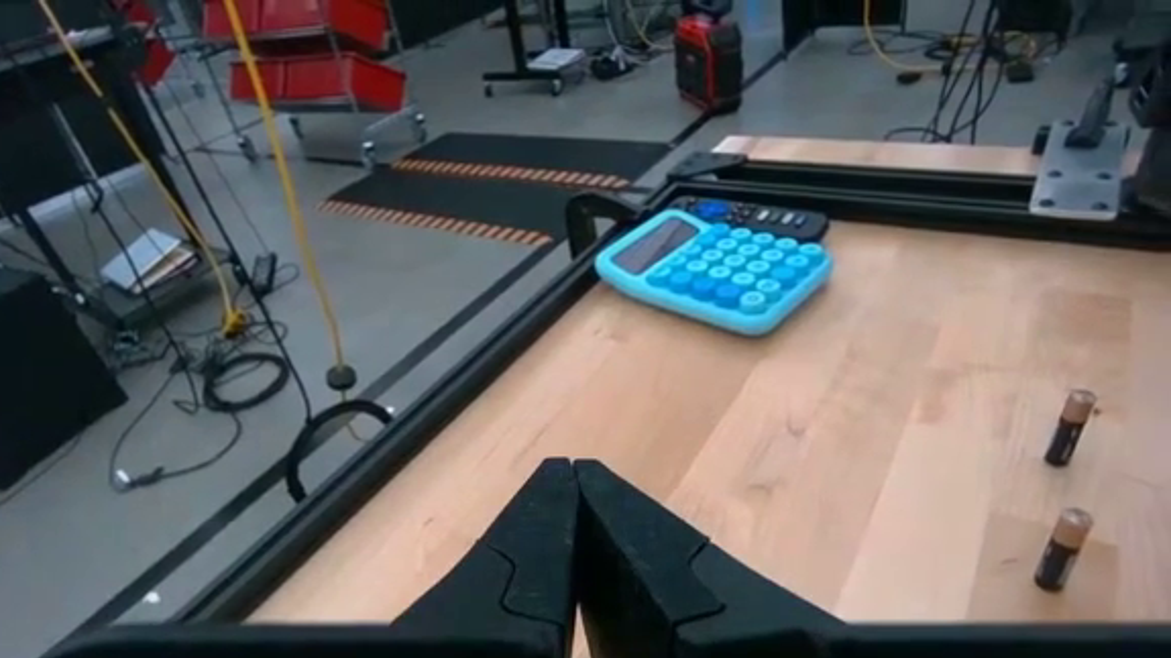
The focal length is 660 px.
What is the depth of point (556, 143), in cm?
340.0
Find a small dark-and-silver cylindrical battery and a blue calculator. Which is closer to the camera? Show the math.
Small dark-and-silver cylindrical battery: at (1074, 526), depth ~ 26.0 cm
Blue calculator: at (730, 276), depth ~ 47.7 cm
Compare the depths: 26.0 < 47.7
Answer: small dark-and-silver cylindrical battery
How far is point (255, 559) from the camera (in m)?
0.358
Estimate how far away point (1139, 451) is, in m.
0.327
